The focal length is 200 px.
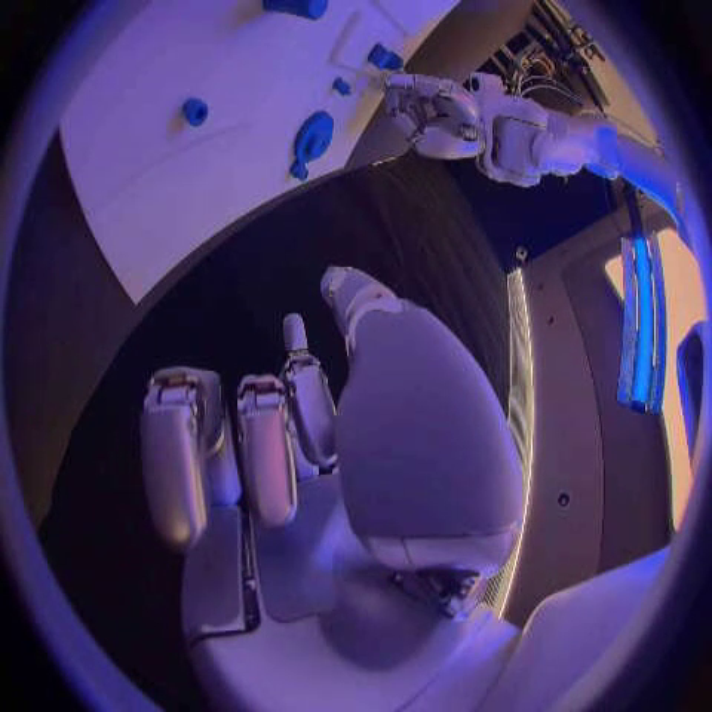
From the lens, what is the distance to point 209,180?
123 mm

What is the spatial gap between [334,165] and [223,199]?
23.8cm

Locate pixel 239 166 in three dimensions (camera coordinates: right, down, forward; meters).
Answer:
(-0.108, -0.146, 0.142)

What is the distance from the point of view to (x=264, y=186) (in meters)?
0.20

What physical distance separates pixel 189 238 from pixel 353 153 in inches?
13.22

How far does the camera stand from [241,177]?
15.5 centimetres

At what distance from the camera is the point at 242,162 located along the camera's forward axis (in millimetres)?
141

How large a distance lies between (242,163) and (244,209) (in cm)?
6.4

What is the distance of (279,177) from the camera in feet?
0.69

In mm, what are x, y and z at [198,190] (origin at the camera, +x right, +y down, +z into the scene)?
(-131, -113, 119)

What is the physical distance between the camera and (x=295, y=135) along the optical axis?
170mm

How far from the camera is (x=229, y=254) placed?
0.739 feet

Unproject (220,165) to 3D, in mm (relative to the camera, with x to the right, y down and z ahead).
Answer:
(-113, -132, 121)

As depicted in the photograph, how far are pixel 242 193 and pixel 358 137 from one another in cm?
24.1

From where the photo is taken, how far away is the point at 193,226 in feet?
0.47

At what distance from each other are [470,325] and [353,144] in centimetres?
126.2

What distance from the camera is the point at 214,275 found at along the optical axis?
0.694 ft
